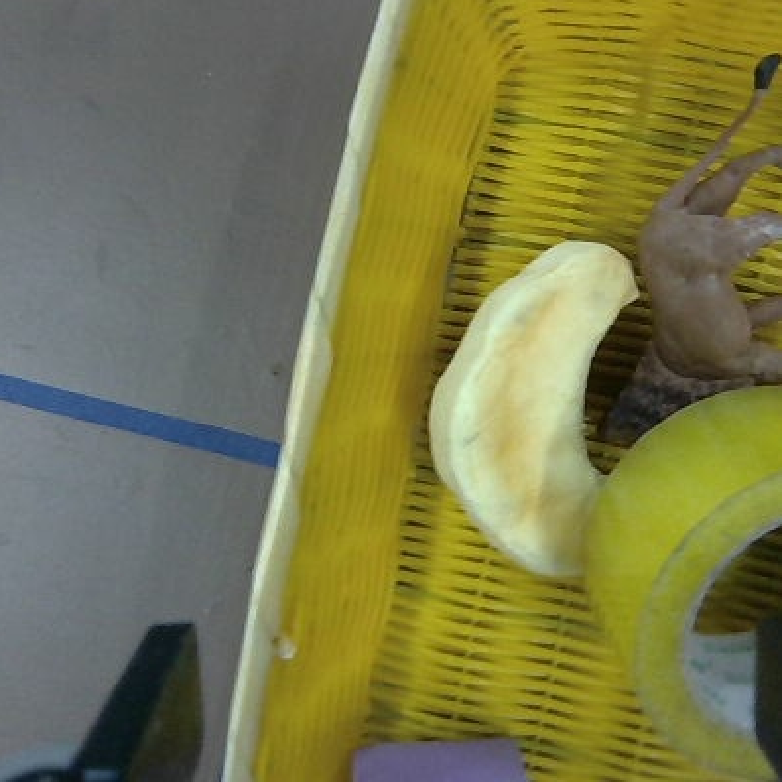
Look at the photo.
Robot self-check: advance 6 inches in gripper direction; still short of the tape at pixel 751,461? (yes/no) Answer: no
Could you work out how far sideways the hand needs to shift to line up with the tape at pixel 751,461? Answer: The lateral move that lines the hand up with the tape at pixel 751,461 is 83 millimeters to the right.
